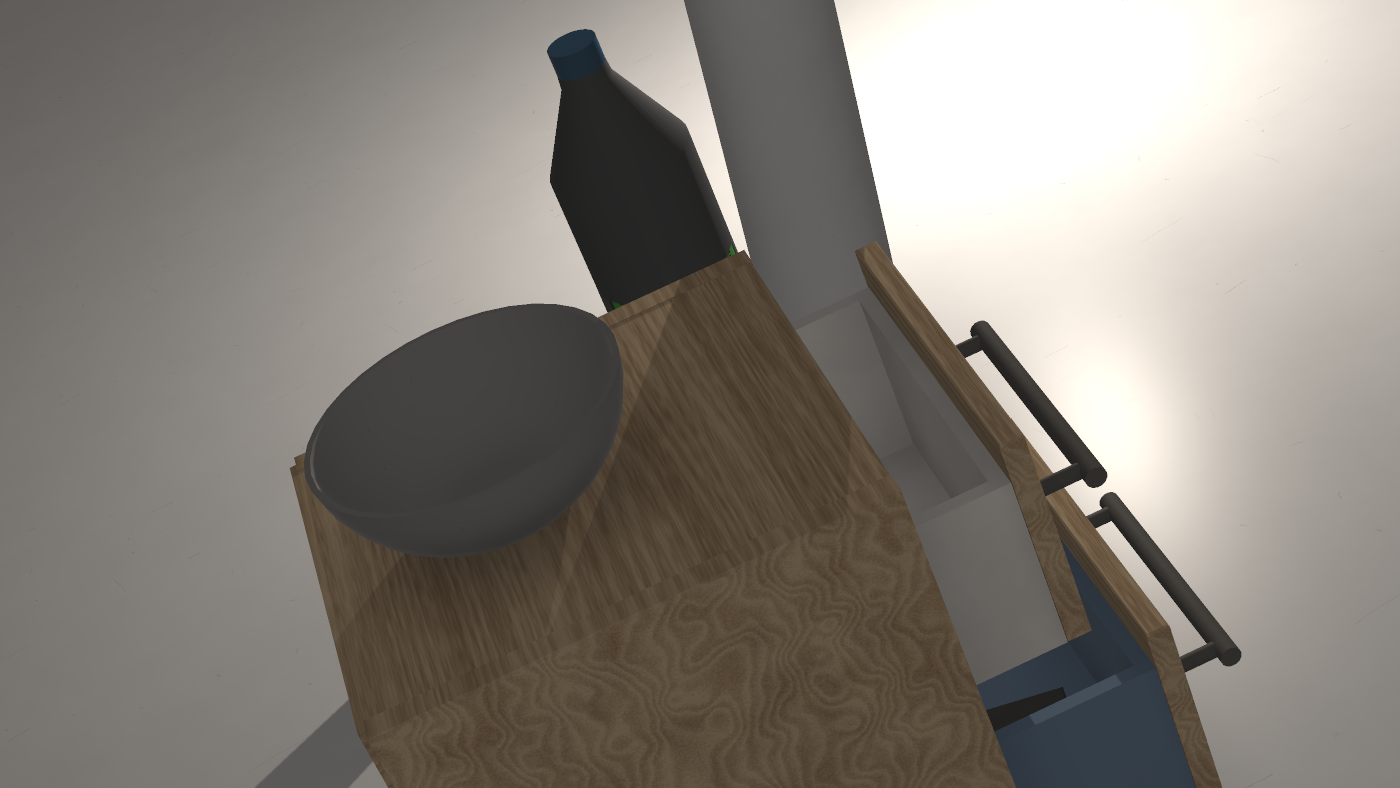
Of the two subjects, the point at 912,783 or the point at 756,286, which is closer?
the point at 912,783

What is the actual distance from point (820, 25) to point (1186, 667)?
368mm

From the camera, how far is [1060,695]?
1312 mm

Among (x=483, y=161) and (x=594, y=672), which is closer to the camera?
(x=594, y=672)

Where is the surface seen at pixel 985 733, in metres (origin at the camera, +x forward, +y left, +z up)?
(1.173, -0.129, -0.154)

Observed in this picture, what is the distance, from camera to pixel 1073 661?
1.374m

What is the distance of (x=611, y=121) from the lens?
4.911ft

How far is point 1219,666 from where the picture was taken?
1.357m

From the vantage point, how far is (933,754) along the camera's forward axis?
46.09 inches

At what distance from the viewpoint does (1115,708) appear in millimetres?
1215

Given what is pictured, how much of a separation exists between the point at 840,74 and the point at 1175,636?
1.149 feet

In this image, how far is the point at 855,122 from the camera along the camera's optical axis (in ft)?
4.439

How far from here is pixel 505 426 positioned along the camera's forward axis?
48.32 inches

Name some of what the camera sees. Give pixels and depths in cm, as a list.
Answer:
- bowl (471, 431): 122.9 cm

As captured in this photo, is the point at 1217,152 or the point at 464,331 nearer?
the point at 464,331

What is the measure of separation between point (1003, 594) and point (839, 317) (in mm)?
198

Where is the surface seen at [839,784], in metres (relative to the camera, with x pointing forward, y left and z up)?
(1.164, -0.063, -0.176)

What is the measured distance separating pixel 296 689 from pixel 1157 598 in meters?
0.550
